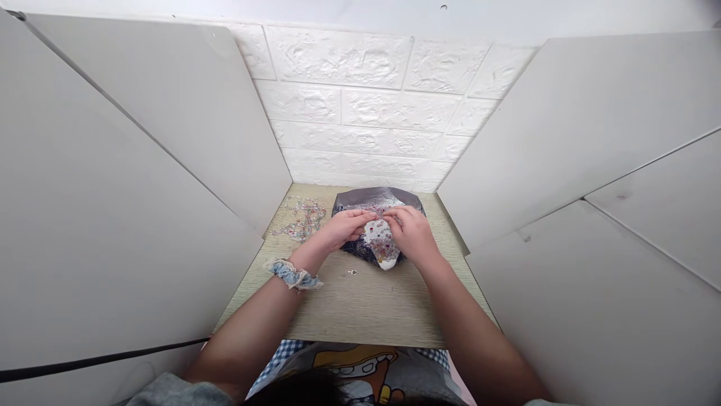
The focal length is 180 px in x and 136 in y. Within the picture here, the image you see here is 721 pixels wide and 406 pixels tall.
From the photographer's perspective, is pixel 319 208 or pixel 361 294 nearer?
pixel 361 294

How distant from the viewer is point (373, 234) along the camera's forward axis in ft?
1.238

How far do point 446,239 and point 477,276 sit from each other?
0.098 metres

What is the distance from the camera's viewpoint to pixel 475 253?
0.332 meters

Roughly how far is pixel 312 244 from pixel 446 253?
10.62 inches

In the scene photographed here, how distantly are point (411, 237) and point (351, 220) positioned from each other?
0.305 ft

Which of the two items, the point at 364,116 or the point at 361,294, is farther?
the point at 364,116

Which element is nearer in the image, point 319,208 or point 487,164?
point 487,164

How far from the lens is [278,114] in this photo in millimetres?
330

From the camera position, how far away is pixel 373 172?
1.466 feet

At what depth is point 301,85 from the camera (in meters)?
0.286

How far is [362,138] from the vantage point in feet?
1.200

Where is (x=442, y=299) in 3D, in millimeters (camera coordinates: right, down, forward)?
(110, 165, 234)

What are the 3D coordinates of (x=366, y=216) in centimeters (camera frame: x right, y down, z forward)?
(1.3, 2.7, 28.4)

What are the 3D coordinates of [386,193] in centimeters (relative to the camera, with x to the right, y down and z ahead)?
(6.8, -3.4, 42.9)

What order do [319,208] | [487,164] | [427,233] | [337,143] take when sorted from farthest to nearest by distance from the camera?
[319,208] > [337,143] > [487,164] > [427,233]

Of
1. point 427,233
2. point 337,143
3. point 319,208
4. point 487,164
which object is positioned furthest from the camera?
point 319,208

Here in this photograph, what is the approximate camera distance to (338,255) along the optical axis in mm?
338

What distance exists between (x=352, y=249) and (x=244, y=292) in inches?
7.47

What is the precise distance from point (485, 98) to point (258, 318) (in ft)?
1.691

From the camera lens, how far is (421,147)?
375 mm

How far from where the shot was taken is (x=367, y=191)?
42.2cm

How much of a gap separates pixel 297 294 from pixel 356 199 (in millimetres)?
268
